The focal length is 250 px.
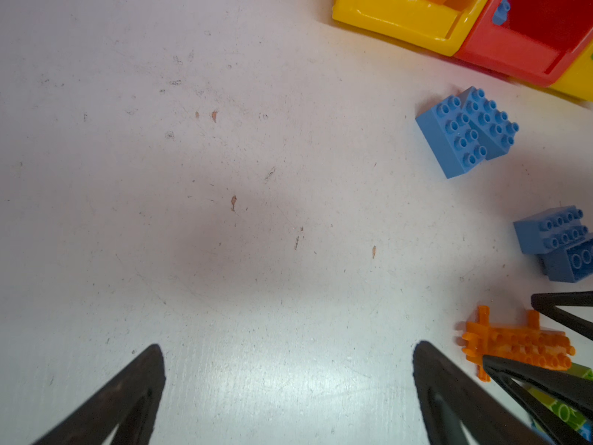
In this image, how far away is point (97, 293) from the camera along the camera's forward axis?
151 millimetres

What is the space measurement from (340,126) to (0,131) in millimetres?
234

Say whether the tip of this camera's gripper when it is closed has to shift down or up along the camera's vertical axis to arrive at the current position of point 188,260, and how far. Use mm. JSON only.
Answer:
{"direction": "up", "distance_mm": 24}

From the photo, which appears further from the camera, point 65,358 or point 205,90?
point 205,90

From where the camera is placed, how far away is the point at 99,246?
154mm

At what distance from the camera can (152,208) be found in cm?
16.6

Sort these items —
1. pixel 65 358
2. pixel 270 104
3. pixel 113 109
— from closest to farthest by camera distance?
pixel 65 358
pixel 113 109
pixel 270 104

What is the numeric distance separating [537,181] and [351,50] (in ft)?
0.802

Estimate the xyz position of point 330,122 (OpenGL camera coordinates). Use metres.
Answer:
(0.028, 0.080, -0.215)

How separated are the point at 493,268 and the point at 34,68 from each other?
15.77 inches

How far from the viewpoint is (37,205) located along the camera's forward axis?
0.479 ft

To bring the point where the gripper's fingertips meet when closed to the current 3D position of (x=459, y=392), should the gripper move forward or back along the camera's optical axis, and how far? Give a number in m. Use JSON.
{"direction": "back", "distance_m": 0.026}

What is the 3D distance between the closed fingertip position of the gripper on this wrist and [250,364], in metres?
0.095

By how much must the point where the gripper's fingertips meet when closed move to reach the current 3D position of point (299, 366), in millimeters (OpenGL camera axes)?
(7, -51, -90)

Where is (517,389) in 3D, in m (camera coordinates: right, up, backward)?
(0.171, -0.121, -0.203)

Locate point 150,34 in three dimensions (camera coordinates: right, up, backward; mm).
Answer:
(-109, 130, -177)

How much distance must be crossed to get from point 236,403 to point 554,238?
31.5 cm

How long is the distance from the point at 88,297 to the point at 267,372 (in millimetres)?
126

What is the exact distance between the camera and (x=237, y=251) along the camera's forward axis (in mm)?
180

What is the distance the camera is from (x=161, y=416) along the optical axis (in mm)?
156

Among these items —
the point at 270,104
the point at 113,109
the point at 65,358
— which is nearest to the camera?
the point at 65,358

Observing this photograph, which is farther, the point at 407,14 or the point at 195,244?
the point at 407,14

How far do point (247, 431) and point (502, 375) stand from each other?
204mm

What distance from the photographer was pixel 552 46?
0.271 m

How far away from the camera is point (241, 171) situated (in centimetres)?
18.7

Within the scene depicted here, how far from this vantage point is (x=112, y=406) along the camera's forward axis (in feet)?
0.230

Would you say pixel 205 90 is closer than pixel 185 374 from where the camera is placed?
No
